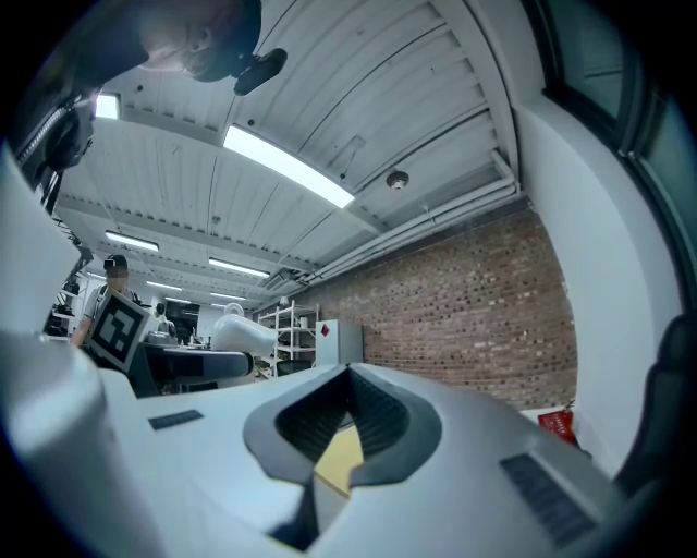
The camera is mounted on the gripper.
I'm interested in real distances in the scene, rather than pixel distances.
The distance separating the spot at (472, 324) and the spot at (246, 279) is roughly 189.5 inches.
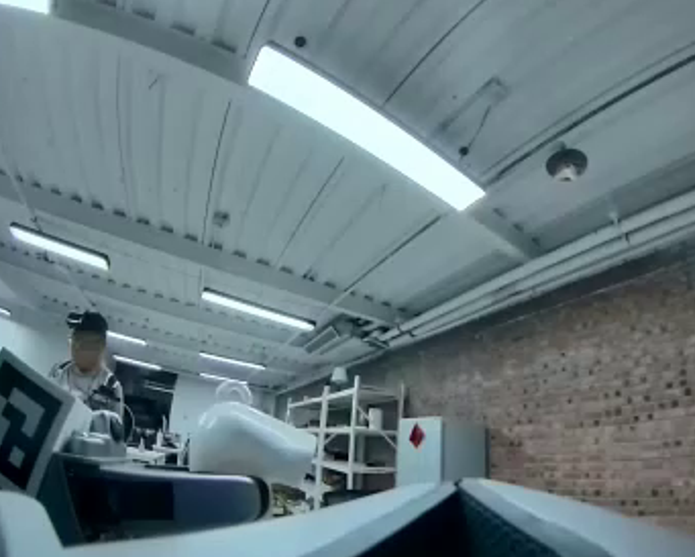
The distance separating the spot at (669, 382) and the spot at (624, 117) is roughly 59.8 inches.
